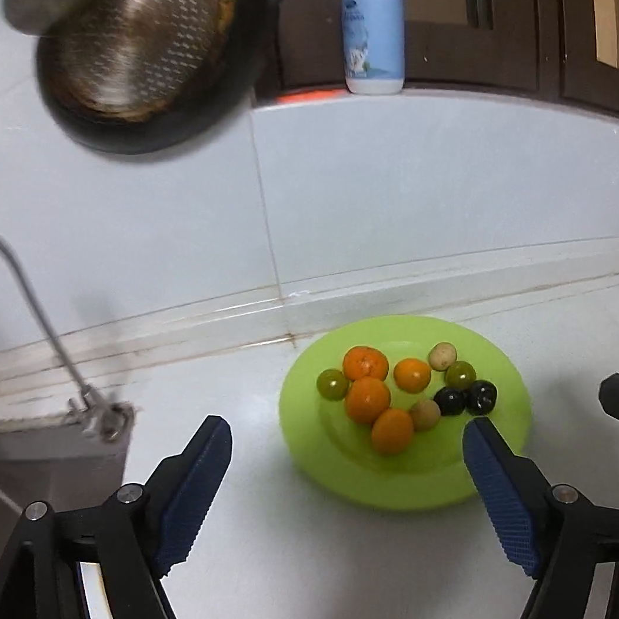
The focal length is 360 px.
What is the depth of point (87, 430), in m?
0.281
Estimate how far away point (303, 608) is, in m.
0.185
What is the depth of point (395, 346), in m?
0.370
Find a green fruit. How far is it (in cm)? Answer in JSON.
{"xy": [333, 384], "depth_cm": 31.3}
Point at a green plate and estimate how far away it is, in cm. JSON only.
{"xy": [329, 448], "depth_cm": 27.6}
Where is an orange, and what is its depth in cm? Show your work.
Pixel: (369, 398)
Endpoints: (349, 417), (383, 382)
Size in the image = sqrt((383 - 349)**2 + (417 - 382)**2) = 49 px
True size ~ 4.0 cm
Depth = focal length * true size / size in the image = 360 * 4.0 / 49 = 29.4 cm
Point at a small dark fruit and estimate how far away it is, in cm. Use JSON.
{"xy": [451, 400], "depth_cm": 29.1}
